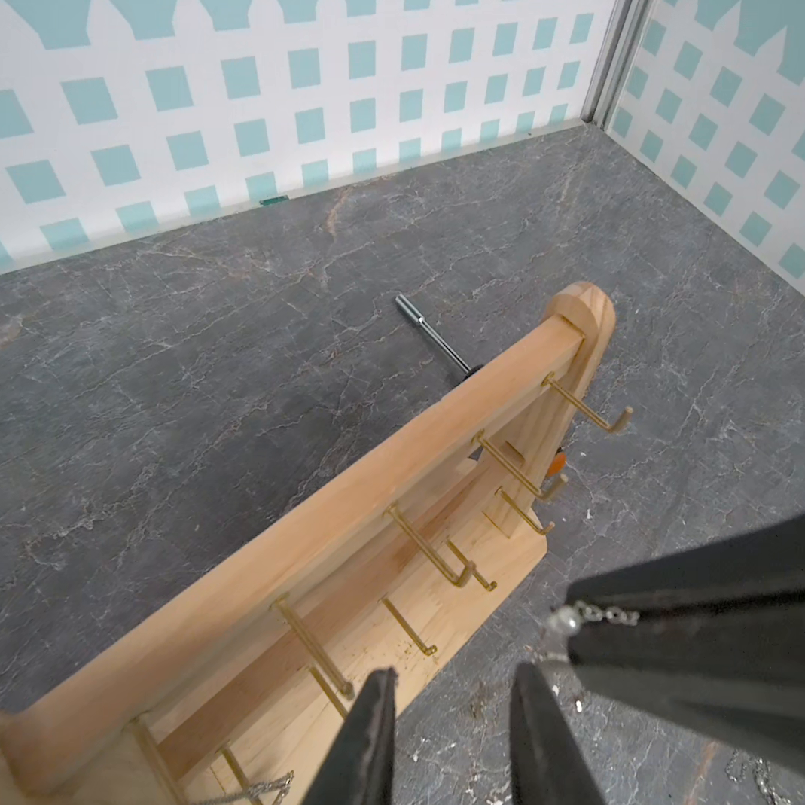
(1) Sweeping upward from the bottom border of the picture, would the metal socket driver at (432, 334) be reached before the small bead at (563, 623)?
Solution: no
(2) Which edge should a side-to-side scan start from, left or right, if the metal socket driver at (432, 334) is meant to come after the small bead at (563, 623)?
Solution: right
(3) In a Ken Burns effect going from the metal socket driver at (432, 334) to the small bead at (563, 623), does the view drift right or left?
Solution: right
